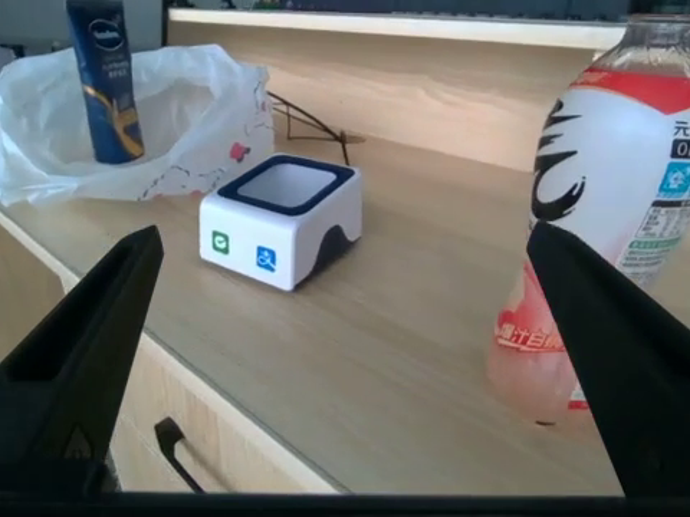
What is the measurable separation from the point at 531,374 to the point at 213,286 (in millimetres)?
232

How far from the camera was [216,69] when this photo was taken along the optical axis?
606 mm

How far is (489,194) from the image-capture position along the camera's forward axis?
0.546 metres

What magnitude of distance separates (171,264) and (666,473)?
368 mm

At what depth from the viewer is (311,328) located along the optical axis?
319 millimetres

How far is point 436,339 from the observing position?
313mm

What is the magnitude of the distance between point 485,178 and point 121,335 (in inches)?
21.99

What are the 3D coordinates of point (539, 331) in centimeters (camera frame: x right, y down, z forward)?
(9.3, 3.5, 23.0)

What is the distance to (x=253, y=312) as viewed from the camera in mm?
332

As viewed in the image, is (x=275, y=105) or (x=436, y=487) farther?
(x=275, y=105)

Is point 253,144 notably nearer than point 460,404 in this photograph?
No

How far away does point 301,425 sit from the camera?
0.249 m

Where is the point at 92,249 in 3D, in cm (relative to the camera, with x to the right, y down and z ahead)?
(-23.0, -0.8, 41.1)

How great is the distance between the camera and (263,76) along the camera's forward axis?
1.864ft

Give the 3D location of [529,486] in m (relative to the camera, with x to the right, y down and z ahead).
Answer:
(0.086, 0.107, 0.224)

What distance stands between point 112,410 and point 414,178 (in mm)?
530

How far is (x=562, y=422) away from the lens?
24.7 centimetres

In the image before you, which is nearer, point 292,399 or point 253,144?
point 292,399

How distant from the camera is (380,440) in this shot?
24.4 cm

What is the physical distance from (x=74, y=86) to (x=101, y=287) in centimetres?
57.1

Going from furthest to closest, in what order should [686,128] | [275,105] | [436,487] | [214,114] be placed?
[275,105], [214,114], [436,487], [686,128]

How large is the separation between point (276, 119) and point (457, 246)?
1.620 ft

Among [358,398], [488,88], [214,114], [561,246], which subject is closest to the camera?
[561,246]
